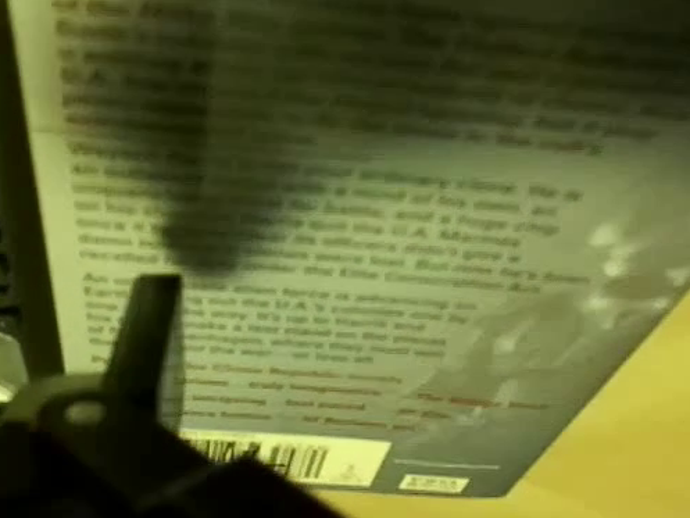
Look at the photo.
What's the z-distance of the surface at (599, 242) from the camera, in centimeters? It's roughly 15.4 centimeters from the lens.
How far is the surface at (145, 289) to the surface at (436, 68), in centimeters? About 5.5 centimeters apart.
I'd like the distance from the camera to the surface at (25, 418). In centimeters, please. The surface at (25, 418) sits about 11.5 centimeters away.
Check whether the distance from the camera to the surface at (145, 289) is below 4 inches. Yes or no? no
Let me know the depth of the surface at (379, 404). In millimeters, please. I'd estimate 204 millimeters.
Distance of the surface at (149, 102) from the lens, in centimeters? It's about 12.6 centimeters away.
